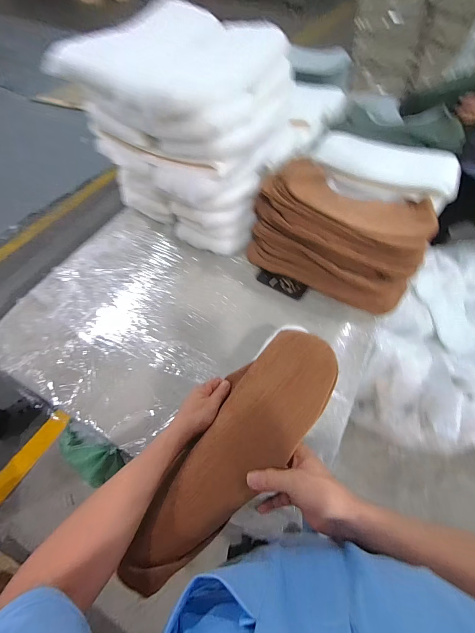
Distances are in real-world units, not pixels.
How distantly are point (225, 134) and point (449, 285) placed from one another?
1.32m

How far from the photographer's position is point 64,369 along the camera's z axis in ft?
2.62

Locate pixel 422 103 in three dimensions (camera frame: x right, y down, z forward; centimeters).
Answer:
(77.7, -89.0, 112.9)

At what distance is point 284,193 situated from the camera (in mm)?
805

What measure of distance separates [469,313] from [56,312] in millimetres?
1721

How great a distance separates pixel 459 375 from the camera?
107.0cm

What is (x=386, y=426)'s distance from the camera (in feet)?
3.66

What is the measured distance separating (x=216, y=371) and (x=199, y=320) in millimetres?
173

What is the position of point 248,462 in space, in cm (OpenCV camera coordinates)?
(1.8, 20.1, 39.8)

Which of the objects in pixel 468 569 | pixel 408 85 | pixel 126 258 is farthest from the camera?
pixel 408 85

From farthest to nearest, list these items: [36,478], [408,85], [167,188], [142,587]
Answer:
1. [408,85]
2. [36,478]
3. [167,188]
4. [142,587]

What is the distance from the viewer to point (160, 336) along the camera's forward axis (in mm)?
844

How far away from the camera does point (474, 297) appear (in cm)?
134.6

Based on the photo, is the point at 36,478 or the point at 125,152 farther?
the point at 36,478

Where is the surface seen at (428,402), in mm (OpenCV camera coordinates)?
(747, 336, 1062)

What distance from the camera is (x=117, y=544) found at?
37.1 centimetres

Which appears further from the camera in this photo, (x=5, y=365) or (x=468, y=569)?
(x=5, y=365)

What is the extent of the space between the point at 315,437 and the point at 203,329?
417mm

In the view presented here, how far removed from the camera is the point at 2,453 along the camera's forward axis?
1.51 meters

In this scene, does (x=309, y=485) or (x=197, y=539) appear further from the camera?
(x=197, y=539)

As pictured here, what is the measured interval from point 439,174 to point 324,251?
1.623 feet

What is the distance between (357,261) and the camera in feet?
2.51

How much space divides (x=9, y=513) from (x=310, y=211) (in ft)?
5.63
